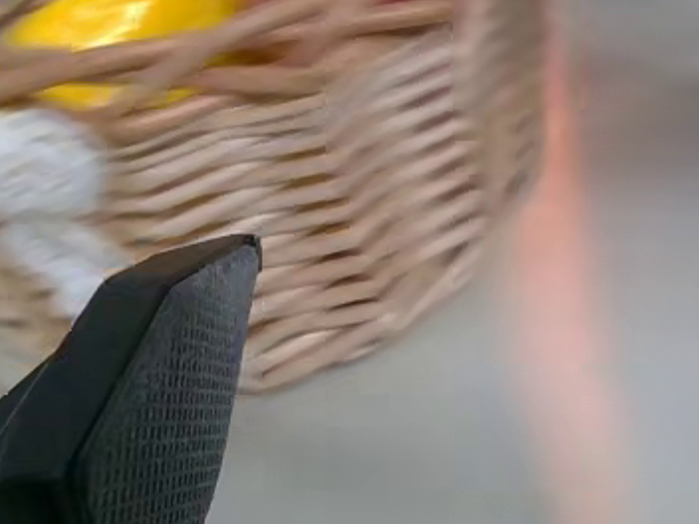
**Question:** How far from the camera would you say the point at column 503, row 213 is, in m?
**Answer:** The camera is 0.225 metres from the point at column 503, row 213.

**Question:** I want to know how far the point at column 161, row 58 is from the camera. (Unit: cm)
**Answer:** 13.7 centimetres.

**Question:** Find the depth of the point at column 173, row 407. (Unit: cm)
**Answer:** 7.8 centimetres from the camera.

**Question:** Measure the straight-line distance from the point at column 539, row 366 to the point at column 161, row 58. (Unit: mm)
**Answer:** About 120 millimetres.

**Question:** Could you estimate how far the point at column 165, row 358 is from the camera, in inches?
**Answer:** 3.0 inches or so.

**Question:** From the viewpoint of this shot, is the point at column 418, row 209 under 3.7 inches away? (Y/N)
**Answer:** N

